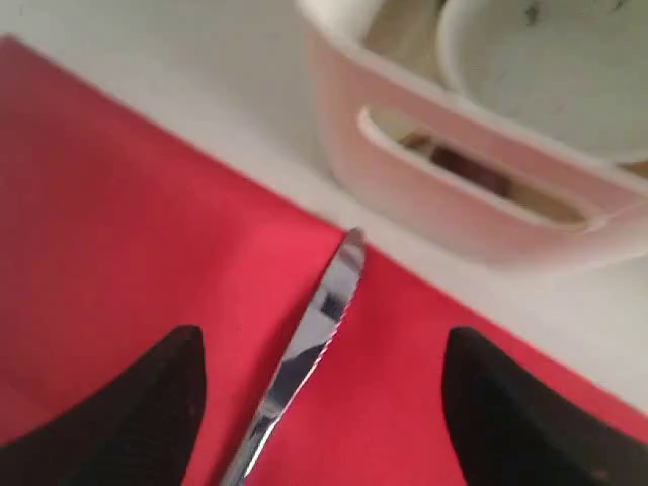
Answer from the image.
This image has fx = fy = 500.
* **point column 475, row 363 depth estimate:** 0.10 metres.
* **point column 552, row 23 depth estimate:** 0.29 metres.
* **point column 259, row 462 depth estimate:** 0.22 metres.
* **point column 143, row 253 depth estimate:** 0.25 metres.
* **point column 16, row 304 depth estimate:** 0.24 metres.
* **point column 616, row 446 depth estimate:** 0.07 metres.
